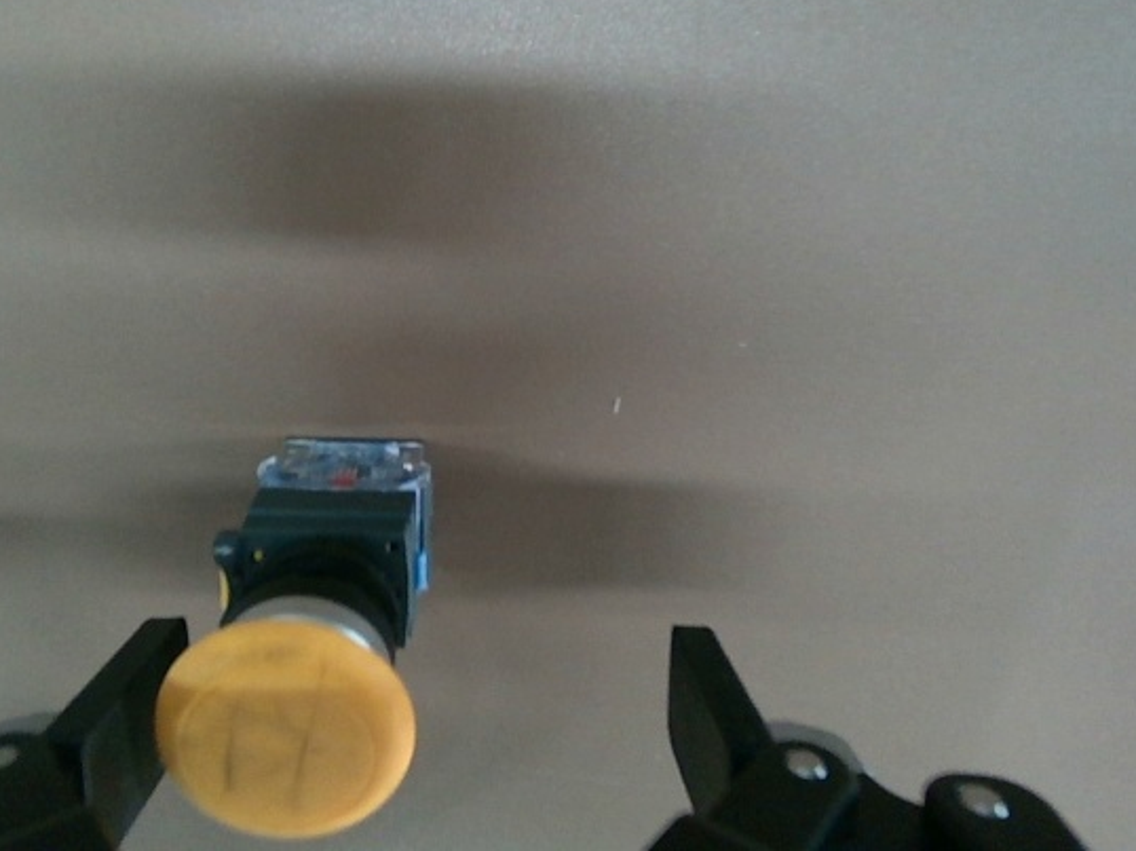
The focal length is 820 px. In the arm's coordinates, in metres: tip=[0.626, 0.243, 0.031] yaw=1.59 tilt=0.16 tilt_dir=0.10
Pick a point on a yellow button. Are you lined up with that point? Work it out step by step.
Yellow button: at (290, 733)
Where the gripper would land: (442, 552)
Gap right in the image ≈ -0.019 m
Gap up in the image ≈ 0.016 m, ignoring height (the point only appears below the landing spot because of the viewpoint)
Image right, in the arm's axes = (cos(yaw), sin(yaw)) = (cos(1.59), sin(1.59)) = (-0.019, 1.000)
Image up, in the arm's axes = (-sin(yaw), cos(yaw)) = (-1.000, -0.019)
Move = gap right * image right + gap up * image up = -0.019 * (-0.019, 1.000) + 0.016 * (-1.000, -0.019) = (-0.016, -0.019) m
New position = tip + move = (0.626, 0.243) + (-0.016, -0.019) = (0.610, 0.224) m
Length of the move = sqrt((-0.016)^2 + (-0.019)^2) = 0.025 m
Lined up (within 0.02 m)? 0.025 >= 0.02, so no
